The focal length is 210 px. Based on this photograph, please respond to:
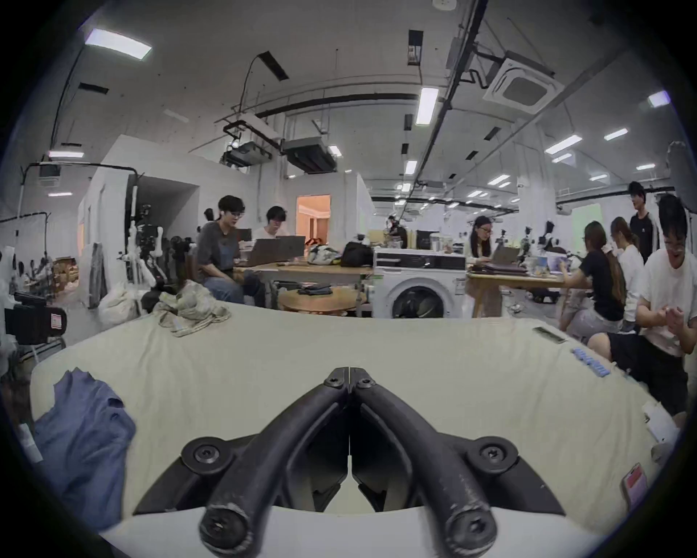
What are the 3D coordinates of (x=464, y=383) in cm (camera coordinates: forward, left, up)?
(41.0, -28.1, -25.4)

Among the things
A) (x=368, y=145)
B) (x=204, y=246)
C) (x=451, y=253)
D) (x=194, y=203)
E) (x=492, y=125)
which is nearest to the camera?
(x=451, y=253)

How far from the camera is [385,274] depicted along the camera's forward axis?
3.998 ft

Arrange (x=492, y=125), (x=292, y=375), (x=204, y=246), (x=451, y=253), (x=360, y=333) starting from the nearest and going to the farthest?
1. (x=292, y=375)
2. (x=360, y=333)
3. (x=451, y=253)
4. (x=204, y=246)
5. (x=492, y=125)

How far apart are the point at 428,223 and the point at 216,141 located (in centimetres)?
773.1

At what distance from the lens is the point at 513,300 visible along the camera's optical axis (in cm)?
299.0

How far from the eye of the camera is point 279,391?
15.73 inches

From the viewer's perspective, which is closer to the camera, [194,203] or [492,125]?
[194,203]

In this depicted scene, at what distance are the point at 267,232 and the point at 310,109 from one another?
5.18 m

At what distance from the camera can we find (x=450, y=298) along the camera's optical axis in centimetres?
117.6

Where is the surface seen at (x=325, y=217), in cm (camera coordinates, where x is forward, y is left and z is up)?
(640.6, 72.2, 199.3)

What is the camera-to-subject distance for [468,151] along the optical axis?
627.4 centimetres

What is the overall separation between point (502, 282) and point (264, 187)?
20.492ft

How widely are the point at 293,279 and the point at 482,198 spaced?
28.124 ft

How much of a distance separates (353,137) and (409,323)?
302.59 inches

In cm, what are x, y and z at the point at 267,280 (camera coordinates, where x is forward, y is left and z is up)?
(162.3, 67.2, -1.1)

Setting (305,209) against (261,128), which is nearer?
(261,128)

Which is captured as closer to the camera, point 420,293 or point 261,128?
point 420,293

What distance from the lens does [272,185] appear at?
5459mm

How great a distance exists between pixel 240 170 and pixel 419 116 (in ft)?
17.01

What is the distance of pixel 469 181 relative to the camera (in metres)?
6.76

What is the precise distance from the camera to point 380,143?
646.3 centimetres

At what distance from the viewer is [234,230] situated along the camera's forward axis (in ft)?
5.35
